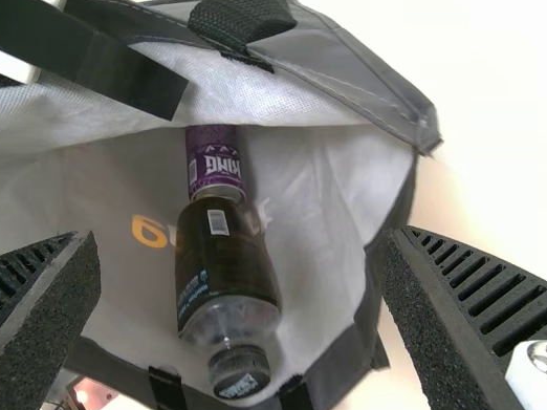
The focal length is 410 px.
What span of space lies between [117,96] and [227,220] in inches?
6.32

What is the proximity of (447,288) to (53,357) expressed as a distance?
85mm

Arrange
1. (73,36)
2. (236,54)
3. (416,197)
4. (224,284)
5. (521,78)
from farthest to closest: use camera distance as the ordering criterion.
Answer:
(416,197), (521,78), (224,284), (236,54), (73,36)

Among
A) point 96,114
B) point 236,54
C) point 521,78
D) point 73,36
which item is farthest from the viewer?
point 521,78

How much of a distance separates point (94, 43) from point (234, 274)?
17.3 centimetres

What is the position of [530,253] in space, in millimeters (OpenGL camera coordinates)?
(236, -44, -375)

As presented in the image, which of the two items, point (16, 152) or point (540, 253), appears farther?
point (540, 253)

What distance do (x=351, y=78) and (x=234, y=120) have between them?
0.207 feet

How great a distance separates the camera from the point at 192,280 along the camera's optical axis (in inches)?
11.35

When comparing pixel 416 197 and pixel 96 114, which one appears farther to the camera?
pixel 416 197

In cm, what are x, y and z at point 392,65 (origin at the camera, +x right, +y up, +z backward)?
(11.9, 14.0, -41.6)

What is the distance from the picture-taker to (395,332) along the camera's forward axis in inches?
13.29

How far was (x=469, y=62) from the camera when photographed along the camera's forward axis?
354 mm

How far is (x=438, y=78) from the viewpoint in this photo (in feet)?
1.269

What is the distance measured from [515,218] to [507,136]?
8.4 centimetres

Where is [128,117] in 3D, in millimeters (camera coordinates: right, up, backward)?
(-73, 44, -207)

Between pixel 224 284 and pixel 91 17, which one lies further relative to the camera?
pixel 224 284

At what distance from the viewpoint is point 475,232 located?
392mm

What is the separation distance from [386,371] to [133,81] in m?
0.276

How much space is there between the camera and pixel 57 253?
98mm

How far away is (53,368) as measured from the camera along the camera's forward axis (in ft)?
0.286

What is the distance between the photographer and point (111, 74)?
17.0 centimetres

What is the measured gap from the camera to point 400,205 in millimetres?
180
